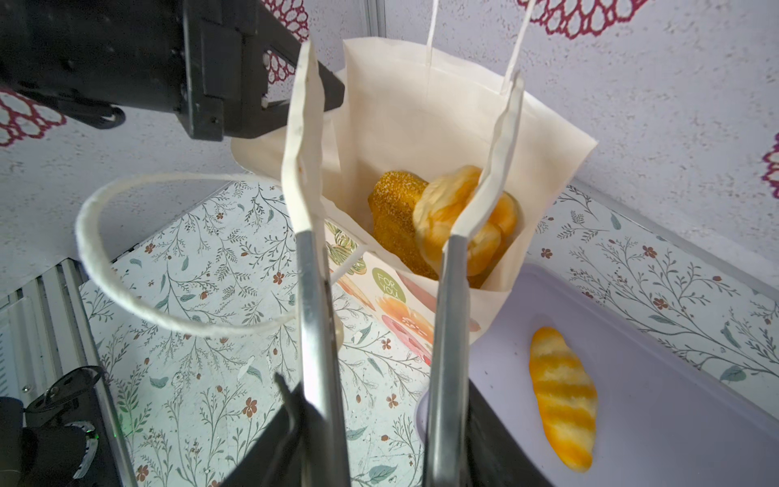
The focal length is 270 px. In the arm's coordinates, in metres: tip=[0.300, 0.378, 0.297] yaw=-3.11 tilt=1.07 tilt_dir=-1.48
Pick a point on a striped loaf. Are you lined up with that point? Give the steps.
Striped loaf: at (563, 392)
Where the gripper would land if lowered straight down: (409, 424)
Offset right in the picture ~ 0.170 m
Offset up in the picture ~ 0.024 m
Picture right, in the arm's axes = (cos(yaw), sin(yaw)) = (cos(-3.11), sin(-3.11)) = (-1.000, -0.032)
Picture up, in the arm's axes = (-sin(yaw), cos(yaw)) = (0.032, -1.000)
Move = offset right * picture right + offset up * picture up = 0.170 * (-1.000, -0.032) + 0.024 * (0.032, -1.000) = (-0.169, -0.029) m
Target = tip + move = (0.300, 0.378) + (-0.169, -0.029) = (0.131, 0.349) m
Distance to move = sqrt((-0.169)**2 + (-0.029)**2) = 0.171 m
Lined up (within 0.02 m)? 0.171 >= 0.02, so no
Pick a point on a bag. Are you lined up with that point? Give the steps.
Bag: at (421, 106)
Where the gripper would land if lowered straight down: (409, 424)
Offset right in the picture ~ 0.031 m
Offset up in the picture ~ 0.218 m
Picture right, in the arm's axes = (cos(yaw), sin(yaw)) = (cos(-3.11), sin(-3.11)) = (-1.000, -0.032)
Picture up, in the arm's axes = (-sin(yaw), cos(yaw)) = (0.032, -1.000)
Move = offset right * picture right + offset up * picture up = 0.031 * (-1.000, -0.032) + 0.218 * (0.032, -1.000) = (-0.024, -0.219) m
Target = tip + move = (0.300, 0.378) + (-0.024, -0.219) = (0.276, 0.159) m
Distance to move = sqrt((-0.024)**2 + (-0.219)**2) = 0.220 m
Lined up (within 0.02 m)? 0.220 >= 0.02, so no
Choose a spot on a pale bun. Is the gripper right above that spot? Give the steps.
Pale bun: at (446, 211)
Where the gripper would land if lowered straight down: (409, 424)
Offset right in the picture ~ 0.044 m
Offset up in the picture ~ 0.124 m
Picture right, in the arm's axes = (cos(yaw), sin(yaw)) = (cos(-3.11), sin(-3.11)) = (-1.000, -0.032)
Picture up, in the arm's axes = (-sin(yaw), cos(yaw)) = (0.032, -1.000)
Move = offset right * picture right + offset up * picture up = 0.044 * (-1.000, -0.032) + 0.124 * (0.032, -1.000) = (-0.040, -0.125) m
Target = tip + move = (0.300, 0.378) + (-0.040, -0.125) = (0.260, 0.253) m
Distance to move = sqrt((-0.040)**2 + (-0.125)**2) = 0.131 m
Lined up (within 0.02 m)? 0.131 >= 0.02, so no
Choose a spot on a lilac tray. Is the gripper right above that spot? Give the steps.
Lilac tray: at (674, 401)
Where the gripper would land if lowered straight down: (409, 424)
Offset right in the picture ~ 0.302 m
Offset up in the picture ~ 0.015 m
Picture right, in the arm's axes = (cos(yaw), sin(yaw)) = (cos(-3.11), sin(-3.11)) = (-1.000, -0.032)
Picture up, in the arm's axes = (-sin(yaw), cos(yaw)) = (0.032, -1.000)
Move = offset right * picture right + offset up * picture up = 0.302 * (-1.000, -0.032) + 0.015 * (0.032, -1.000) = (-0.302, -0.025) m
Target = tip + move = (0.300, 0.378) + (-0.302, -0.025) = (-0.002, 0.353) m
Distance to move = sqrt((-0.302)**2 + (-0.025)**2) = 0.303 m
Lined up (within 0.02 m)? 0.303 >= 0.02, so no
